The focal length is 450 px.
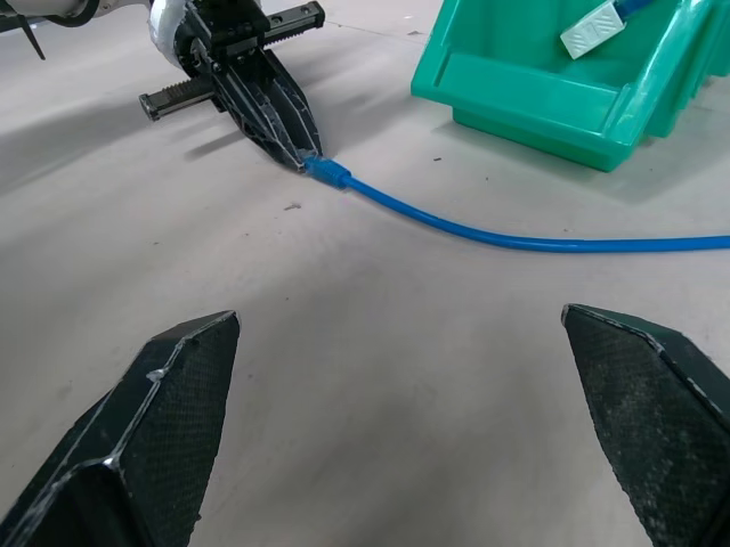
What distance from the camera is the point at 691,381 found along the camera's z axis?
0.210ft

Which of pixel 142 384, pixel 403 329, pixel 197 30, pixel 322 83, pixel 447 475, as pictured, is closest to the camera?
pixel 142 384

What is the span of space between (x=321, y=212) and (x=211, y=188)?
0.214 feet

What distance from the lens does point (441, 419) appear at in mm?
127

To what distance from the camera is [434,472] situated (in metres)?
0.117

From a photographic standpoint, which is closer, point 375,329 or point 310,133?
point 375,329

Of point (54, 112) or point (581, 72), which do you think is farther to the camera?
point (54, 112)

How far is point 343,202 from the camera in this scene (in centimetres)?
20.8

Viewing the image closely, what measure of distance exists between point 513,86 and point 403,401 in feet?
0.479

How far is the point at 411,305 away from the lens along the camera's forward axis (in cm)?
16.0

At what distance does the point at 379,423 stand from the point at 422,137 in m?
0.162

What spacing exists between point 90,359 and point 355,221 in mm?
116

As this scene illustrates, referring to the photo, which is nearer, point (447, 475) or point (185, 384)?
point (185, 384)

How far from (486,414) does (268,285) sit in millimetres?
95

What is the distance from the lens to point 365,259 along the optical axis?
0.594 ft

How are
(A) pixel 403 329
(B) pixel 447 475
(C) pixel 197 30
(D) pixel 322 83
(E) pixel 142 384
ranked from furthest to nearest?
1. (D) pixel 322 83
2. (C) pixel 197 30
3. (A) pixel 403 329
4. (B) pixel 447 475
5. (E) pixel 142 384

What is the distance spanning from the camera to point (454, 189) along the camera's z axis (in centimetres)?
20.5

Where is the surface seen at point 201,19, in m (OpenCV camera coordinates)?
(-0.079, -0.126, 0.221)

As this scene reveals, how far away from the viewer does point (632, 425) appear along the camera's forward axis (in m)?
0.077

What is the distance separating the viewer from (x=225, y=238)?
7.92 inches

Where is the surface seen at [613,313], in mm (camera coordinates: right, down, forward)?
(51, 8, 89)

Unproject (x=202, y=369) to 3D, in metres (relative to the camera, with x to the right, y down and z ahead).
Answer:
(-0.028, 0.017, 0.081)

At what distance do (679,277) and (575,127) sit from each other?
2.80 inches
